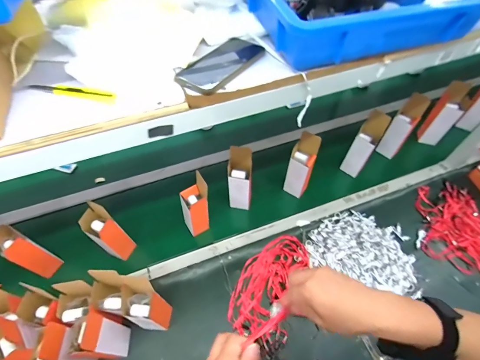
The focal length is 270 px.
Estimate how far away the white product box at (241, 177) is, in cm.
83.6
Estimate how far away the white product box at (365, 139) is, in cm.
92.3
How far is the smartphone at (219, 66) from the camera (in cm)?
45.2
